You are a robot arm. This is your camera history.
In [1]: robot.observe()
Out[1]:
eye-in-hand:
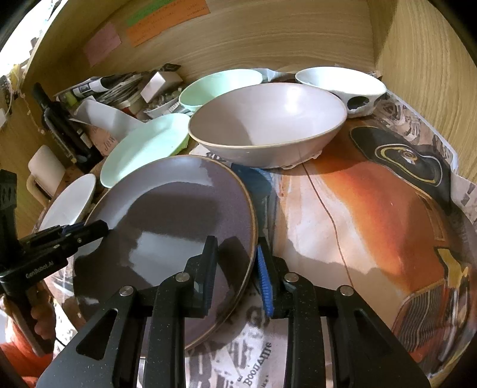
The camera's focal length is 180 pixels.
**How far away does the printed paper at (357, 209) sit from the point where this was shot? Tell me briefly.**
That's 115 mm.

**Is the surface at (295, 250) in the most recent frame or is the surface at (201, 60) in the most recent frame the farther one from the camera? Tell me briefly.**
That would be the surface at (201, 60) in the most recent frame.

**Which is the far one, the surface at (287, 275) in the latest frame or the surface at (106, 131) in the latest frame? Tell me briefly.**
The surface at (106, 131) in the latest frame is deeper.

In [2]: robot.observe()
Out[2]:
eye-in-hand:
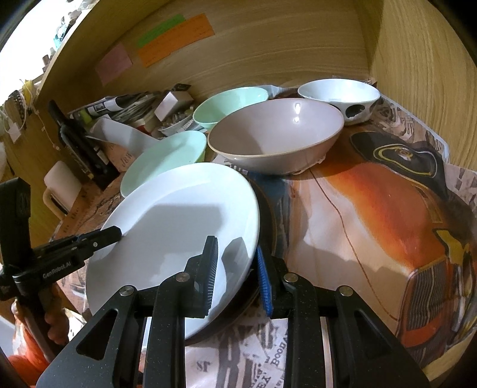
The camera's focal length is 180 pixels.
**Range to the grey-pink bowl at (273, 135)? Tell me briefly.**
The camera is 251 mm from the grey-pink bowl at (273, 135).

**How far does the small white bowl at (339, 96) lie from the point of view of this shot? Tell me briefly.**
270 mm, roughly.

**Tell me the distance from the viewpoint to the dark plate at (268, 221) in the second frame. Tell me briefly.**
Looks like 147 mm.

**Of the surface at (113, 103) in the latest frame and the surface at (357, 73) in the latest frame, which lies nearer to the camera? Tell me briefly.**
the surface at (357, 73) in the latest frame

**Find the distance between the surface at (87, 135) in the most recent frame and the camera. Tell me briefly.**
Its depth is about 319 mm.

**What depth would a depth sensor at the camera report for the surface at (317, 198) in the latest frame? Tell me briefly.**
The camera is 162 mm from the surface at (317, 198) in the latest frame.

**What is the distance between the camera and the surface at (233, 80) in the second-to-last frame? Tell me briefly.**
Approximately 303 mm.

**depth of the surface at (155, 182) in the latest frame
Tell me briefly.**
I'd say 213 mm.

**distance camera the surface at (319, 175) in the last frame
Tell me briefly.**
About 182 mm.

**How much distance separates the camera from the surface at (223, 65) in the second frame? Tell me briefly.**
About 335 mm.

